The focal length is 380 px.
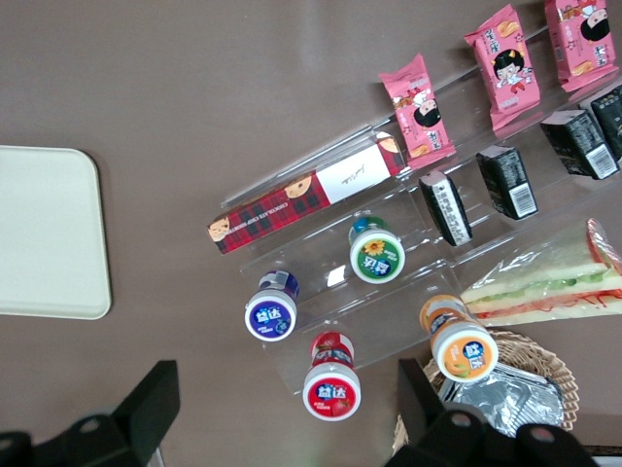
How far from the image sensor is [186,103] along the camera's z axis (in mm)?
513

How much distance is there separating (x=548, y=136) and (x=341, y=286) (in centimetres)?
28.9

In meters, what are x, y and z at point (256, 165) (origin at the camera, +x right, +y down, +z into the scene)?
(-0.084, -0.096, 0.530)

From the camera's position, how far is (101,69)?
50.6 cm

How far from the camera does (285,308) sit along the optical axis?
1.311ft

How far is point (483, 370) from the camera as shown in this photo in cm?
33.9

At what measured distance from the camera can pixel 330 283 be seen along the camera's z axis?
1.645ft

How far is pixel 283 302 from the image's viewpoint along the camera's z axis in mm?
400

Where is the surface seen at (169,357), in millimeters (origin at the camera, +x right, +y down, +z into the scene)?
(-241, 204, 615)

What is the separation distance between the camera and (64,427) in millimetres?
661

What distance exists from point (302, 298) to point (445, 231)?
0.198 meters

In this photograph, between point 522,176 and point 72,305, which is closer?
point 522,176

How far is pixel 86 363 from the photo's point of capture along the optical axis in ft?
2.049

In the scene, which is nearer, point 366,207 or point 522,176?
point 522,176

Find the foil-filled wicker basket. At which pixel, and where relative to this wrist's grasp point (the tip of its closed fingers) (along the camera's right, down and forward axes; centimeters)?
(504, 395), offset (29.1, 18.6, 39.6)

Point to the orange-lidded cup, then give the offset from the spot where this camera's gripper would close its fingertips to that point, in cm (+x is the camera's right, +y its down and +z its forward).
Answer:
(459, 345), offset (13.8, 4.7, 17.8)

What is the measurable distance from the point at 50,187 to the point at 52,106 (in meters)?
0.116

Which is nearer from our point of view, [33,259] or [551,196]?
[551,196]

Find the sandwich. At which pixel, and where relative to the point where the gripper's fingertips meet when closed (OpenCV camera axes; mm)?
(550,283), offset (215, -10, 168)

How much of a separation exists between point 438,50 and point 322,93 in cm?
16.0
